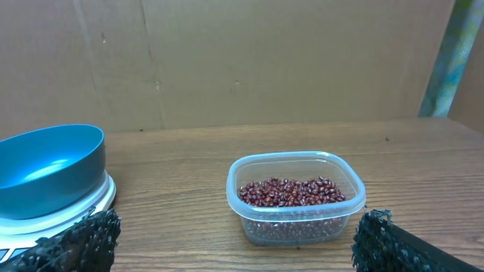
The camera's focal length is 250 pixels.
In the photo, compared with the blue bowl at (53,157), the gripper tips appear lower.
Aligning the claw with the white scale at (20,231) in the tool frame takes 10.4 inches to the left and 6.2 inches down.
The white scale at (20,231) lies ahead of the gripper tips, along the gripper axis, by 5.7 inches.
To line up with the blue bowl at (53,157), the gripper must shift left.
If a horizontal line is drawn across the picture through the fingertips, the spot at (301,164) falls above it.
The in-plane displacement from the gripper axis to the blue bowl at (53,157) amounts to 12.1 inches to the left and 5.0 inches down.
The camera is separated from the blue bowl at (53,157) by 15.6 inches.
